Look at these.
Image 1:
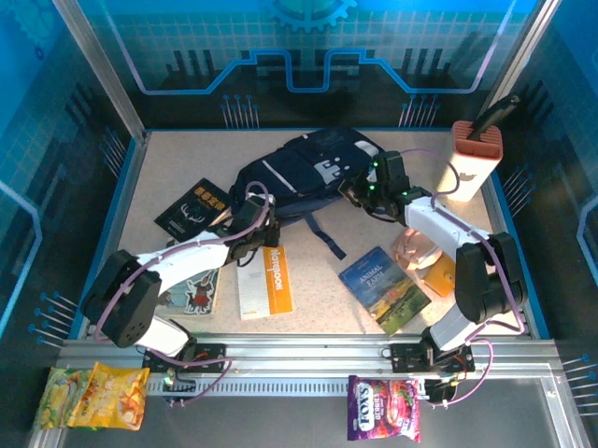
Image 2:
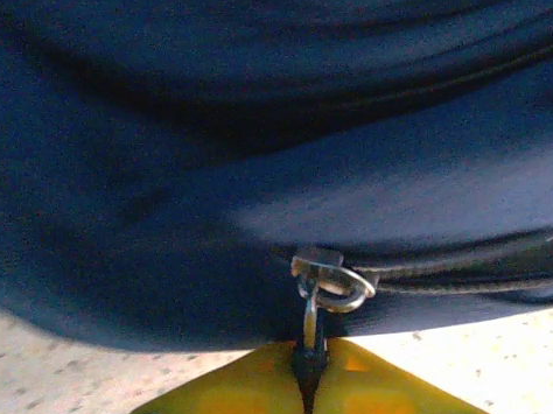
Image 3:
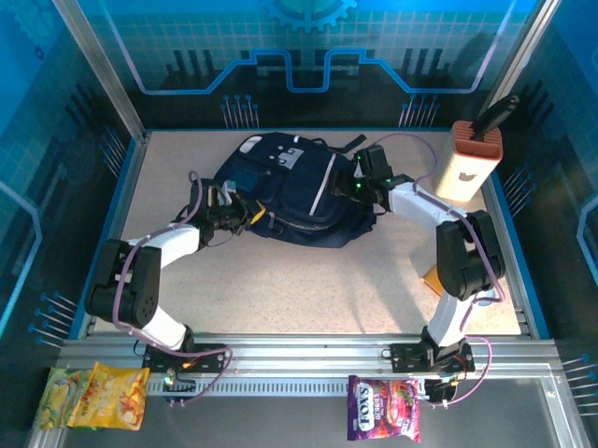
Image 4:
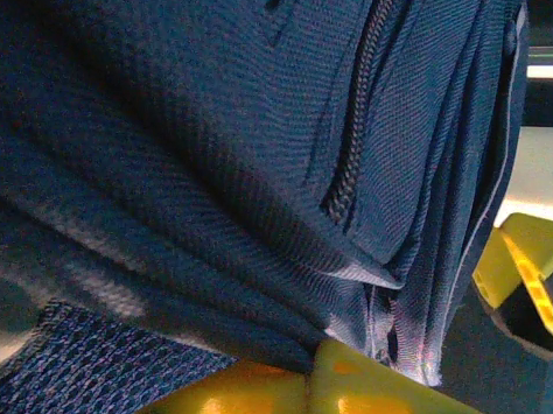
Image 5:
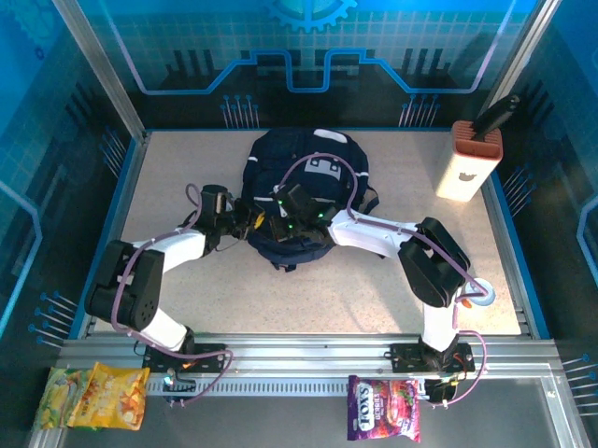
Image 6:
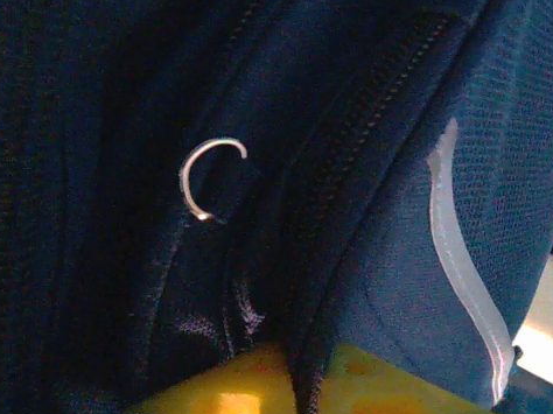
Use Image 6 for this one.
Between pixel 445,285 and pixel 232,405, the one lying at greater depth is pixel 445,285.
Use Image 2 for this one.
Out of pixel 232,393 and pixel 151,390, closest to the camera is pixel 232,393.
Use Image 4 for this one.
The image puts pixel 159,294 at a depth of 2.6 inches.
